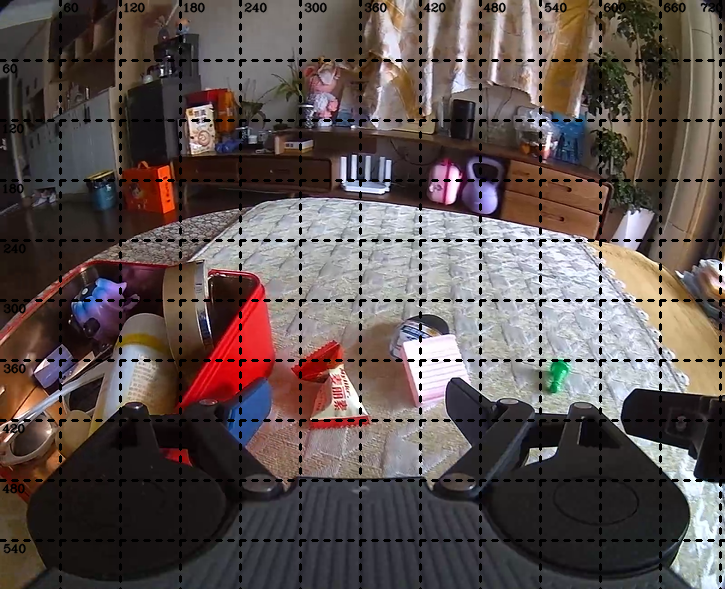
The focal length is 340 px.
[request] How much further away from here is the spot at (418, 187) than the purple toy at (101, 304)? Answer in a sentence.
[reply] Behind the purple toy at (101, 304), at a greater camera distance, sits the spot at (418, 187), by 59 inches.
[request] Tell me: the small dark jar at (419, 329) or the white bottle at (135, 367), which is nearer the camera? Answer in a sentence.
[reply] Depth-wise, of the small dark jar at (419, 329) and the white bottle at (135, 367), the nearer is the white bottle.
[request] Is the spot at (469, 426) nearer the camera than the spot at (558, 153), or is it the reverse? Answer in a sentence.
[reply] For the spot at (469, 426) versus the spot at (558, 153), closer to the camera is the spot at (469, 426).
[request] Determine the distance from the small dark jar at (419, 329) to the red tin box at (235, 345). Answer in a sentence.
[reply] The real-world distance between the small dark jar at (419, 329) and the red tin box at (235, 345) is approximately 5 inches.
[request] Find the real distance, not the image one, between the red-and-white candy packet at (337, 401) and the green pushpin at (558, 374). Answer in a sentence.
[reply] Taking depth into account, the red-and-white candy packet at (337, 401) and the green pushpin at (558, 374) are 6 inches apart.
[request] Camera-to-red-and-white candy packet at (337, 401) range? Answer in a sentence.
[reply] The distance between the lens and the red-and-white candy packet at (337, 401) is 7 inches.
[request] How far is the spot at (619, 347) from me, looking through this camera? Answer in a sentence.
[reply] The spot at (619, 347) has a depth from the camera of 10 inches.
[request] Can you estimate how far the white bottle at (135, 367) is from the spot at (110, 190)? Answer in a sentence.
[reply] The spot at (110, 190) and the white bottle at (135, 367) are 109 inches apart.
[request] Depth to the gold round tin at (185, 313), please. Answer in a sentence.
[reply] The gold round tin at (185, 313) is at a depth of 6 inches.
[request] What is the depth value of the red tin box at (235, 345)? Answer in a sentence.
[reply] The camera is separated from the red tin box at (235, 345) by 6 inches.
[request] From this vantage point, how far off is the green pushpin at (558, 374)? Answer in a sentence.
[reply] The green pushpin at (558, 374) sits 8 inches from the camera.
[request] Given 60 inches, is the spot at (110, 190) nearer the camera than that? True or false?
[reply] false
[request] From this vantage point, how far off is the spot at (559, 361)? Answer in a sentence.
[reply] The camera depth at the spot at (559, 361) is 8 inches.
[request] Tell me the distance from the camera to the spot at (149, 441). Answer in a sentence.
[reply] From the viewpoint of this photo, the spot at (149, 441) is 3 inches away.
